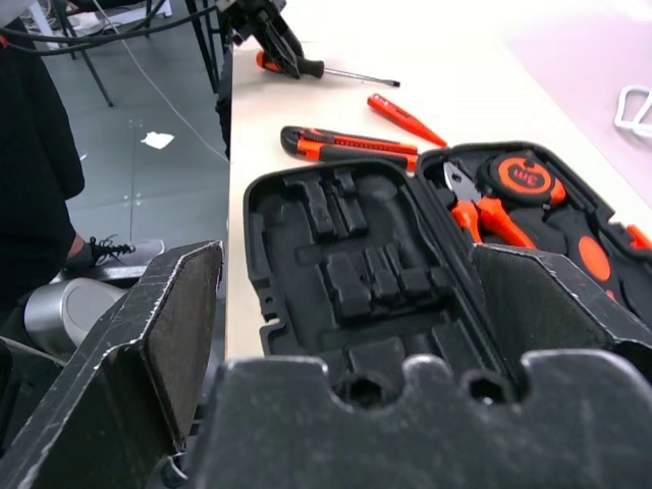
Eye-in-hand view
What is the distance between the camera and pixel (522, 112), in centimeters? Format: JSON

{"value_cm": 44.0}

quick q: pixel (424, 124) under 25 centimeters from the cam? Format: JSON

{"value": false}

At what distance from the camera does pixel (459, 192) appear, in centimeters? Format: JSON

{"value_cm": 33.2}

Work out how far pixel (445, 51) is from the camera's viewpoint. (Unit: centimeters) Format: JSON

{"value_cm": 53.6}

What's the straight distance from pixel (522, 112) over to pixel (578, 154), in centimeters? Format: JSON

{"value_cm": 8.0}

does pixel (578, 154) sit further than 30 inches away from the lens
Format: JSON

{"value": false}

